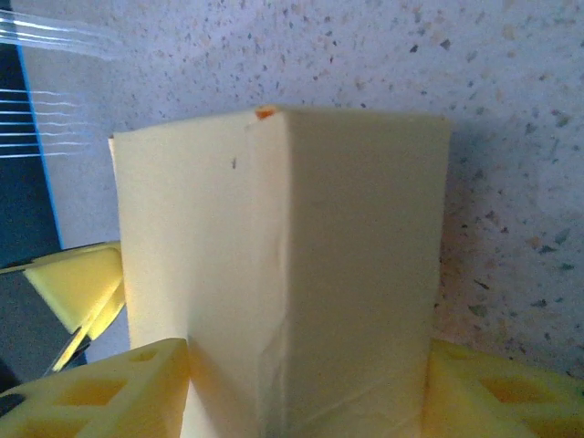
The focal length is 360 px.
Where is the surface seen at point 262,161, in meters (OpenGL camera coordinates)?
(-0.005, 0.011, -0.063)

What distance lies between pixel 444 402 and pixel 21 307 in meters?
0.17

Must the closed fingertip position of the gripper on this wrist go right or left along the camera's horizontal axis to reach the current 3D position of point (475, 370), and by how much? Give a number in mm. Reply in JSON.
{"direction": "right", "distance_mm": 35}

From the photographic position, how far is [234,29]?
149 mm

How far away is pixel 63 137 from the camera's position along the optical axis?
1.428 ft

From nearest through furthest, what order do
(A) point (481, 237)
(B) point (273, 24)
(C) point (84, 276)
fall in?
(A) point (481, 237)
(B) point (273, 24)
(C) point (84, 276)

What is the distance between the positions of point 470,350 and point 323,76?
92 mm

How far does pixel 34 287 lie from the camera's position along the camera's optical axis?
15.5 cm

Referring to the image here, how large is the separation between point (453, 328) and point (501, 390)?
2.9 centimetres

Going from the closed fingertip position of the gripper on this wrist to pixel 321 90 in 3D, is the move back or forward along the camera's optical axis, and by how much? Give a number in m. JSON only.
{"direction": "forward", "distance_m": 0.027}

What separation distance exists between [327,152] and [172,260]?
0.225ft

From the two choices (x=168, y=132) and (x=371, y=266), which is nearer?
(x=371, y=266)

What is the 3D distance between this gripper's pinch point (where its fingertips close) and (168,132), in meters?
0.07

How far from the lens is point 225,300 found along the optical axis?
3.07 inches

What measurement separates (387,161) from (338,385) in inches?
1.75

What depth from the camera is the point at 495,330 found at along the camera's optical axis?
9.1cm

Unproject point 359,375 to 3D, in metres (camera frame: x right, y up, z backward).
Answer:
(0.013, -0.031, -0.072)

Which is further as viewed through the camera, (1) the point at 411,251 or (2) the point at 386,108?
(2) the point at 386,108

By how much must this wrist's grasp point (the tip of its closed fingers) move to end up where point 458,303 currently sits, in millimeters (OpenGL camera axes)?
(44, 12, -4)

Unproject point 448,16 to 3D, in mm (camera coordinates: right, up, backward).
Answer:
(38, 50, -86)

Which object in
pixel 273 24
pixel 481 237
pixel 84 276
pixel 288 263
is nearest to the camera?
pixel 288 263

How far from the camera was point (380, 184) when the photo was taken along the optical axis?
0.07m

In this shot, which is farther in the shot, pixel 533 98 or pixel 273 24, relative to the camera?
pixel 273 24

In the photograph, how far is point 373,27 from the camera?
0.10m

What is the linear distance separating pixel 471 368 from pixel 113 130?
30.1cm

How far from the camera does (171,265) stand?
4.33 inches

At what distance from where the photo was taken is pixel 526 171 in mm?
80
